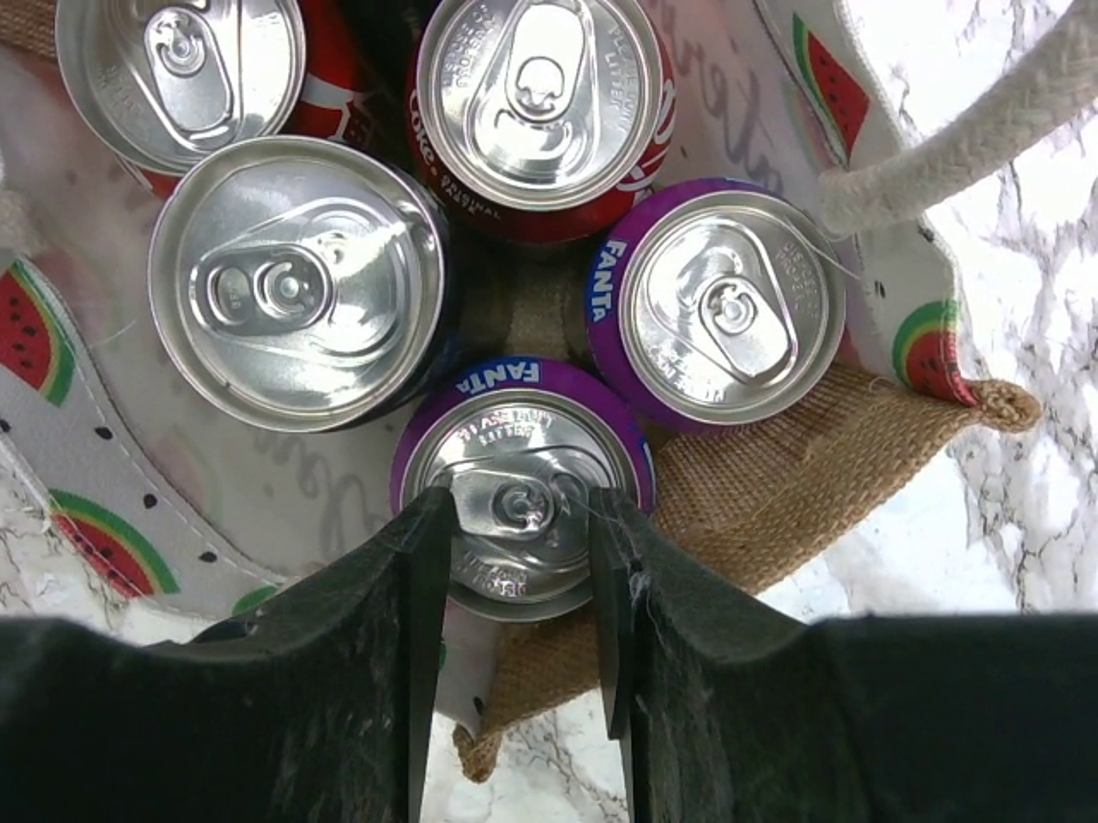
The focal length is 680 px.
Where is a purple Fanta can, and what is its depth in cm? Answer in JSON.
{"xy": [524, 432], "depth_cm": 14.9}
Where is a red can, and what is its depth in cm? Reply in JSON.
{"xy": [539, 132], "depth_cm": 14.7}
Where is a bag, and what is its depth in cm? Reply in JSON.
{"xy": [783, 112], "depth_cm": 14.9}
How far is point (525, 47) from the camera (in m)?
0.145
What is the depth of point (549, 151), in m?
0.148
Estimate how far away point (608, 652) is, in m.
0.105
